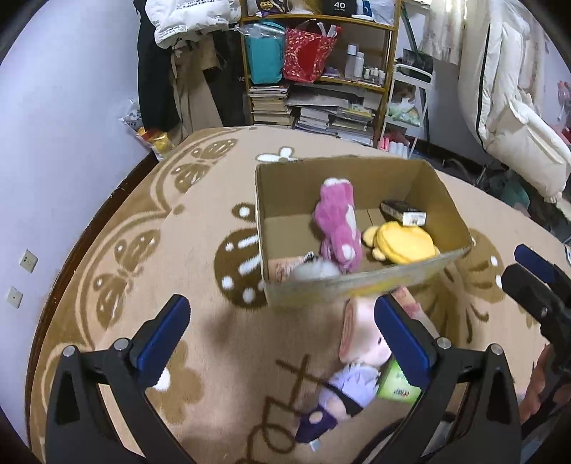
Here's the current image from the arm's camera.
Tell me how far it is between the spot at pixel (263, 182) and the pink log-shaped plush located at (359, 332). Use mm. 204mm
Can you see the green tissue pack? yes
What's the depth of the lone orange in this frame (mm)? no lone orange in this image
